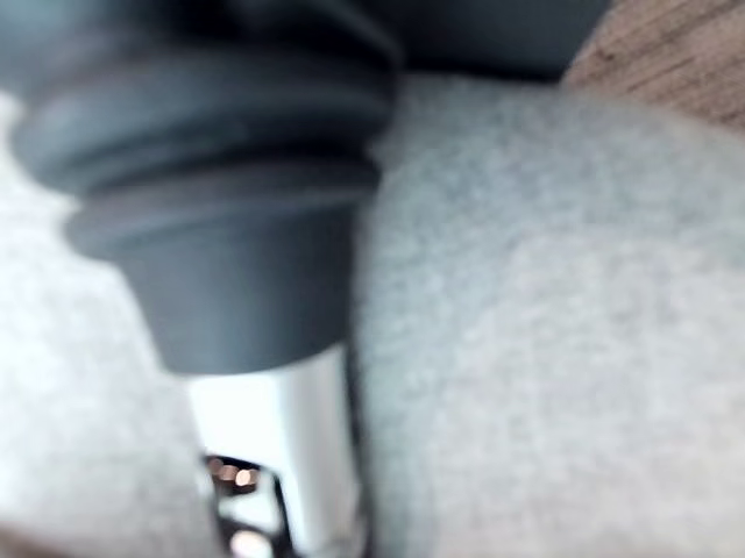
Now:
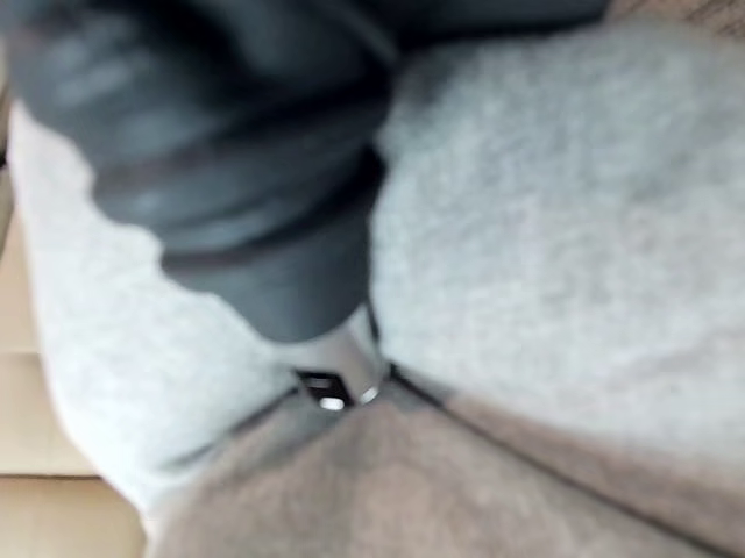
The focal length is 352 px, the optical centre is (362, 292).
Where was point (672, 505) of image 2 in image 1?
out of view
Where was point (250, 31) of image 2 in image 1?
out of view
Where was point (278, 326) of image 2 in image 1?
moved
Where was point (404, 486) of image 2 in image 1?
out of view
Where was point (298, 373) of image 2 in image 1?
on the gripper
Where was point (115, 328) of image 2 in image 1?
out of view
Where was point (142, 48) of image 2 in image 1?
out of view
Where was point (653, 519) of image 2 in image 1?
out of view
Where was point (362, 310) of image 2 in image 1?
on the gripper
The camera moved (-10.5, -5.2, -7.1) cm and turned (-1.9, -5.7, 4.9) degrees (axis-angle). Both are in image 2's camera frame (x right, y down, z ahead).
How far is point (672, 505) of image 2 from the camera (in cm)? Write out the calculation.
Same point in image 1: out of view, so can't triangulate
Depth ≈ 6.0 cm
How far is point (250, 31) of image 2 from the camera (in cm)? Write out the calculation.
Same point in image 1: out of view, so can't triangulate
Depth ≈ 4.2 cm
